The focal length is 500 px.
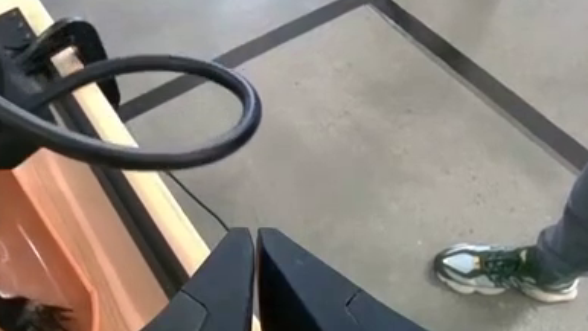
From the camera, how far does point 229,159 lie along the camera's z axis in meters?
1.422

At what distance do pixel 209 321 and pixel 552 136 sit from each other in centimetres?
162.1

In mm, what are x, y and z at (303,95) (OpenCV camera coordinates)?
(24, -217, 1570)

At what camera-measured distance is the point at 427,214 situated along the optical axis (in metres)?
1.353

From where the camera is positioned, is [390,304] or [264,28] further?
[264,28]

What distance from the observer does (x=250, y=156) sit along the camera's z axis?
1.432 m

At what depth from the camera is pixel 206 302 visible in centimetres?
7.0

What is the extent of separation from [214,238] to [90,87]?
2.907 feet

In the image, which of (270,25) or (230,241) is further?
(270,25)

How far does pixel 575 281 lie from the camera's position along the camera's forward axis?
1223 millimetres

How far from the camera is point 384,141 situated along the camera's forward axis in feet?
4.856

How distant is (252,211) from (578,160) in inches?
35.10

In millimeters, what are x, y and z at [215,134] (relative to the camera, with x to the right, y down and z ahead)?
(-235, -90, 1457)

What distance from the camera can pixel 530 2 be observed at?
1.844 m

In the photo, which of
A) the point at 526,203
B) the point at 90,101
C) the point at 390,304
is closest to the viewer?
the point at 90,101

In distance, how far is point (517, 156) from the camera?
147.0 centimetres

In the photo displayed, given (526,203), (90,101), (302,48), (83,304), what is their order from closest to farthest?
1. (83,304)
2. (90,101)
3. (526,203)
4. (302,48)

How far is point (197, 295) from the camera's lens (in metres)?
0.072

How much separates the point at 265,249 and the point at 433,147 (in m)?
1.438

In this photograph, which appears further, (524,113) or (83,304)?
(524,113)

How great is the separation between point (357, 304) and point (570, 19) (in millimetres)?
2002

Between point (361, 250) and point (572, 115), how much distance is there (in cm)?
76.8

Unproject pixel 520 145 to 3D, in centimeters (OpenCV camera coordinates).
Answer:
(61.8, -5.5, 149.1)
